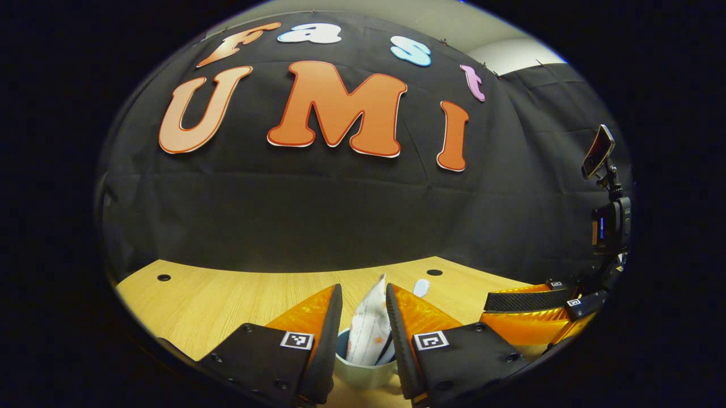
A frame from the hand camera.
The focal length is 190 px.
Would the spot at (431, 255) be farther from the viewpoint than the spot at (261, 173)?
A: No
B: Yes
B
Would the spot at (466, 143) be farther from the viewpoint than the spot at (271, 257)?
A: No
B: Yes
B
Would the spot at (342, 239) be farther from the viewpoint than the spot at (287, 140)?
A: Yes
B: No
A
